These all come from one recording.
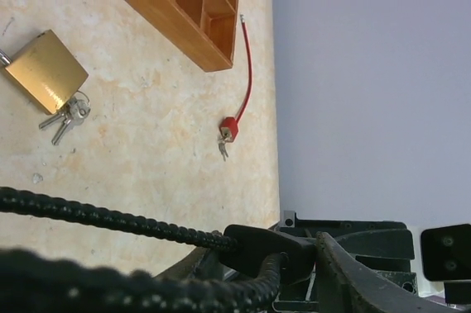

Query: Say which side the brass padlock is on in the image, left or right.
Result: left
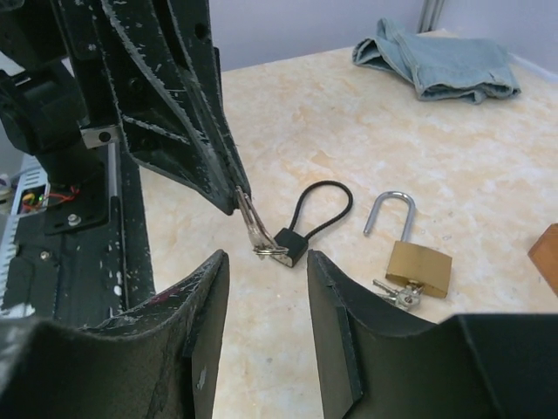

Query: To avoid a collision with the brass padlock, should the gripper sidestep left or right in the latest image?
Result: left
